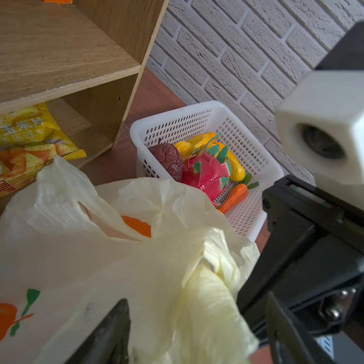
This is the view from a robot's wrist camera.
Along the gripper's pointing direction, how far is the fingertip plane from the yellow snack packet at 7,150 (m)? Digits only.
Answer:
0.192
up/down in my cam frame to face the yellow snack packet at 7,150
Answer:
up
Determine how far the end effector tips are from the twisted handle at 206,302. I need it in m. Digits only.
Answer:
0.005
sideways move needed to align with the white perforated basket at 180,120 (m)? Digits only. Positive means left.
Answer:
0.033
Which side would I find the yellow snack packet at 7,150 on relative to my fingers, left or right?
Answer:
left
